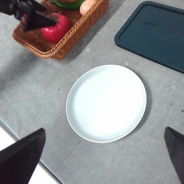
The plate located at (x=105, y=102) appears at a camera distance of forty centimetres.
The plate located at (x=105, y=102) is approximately nineteen centimetres in width.
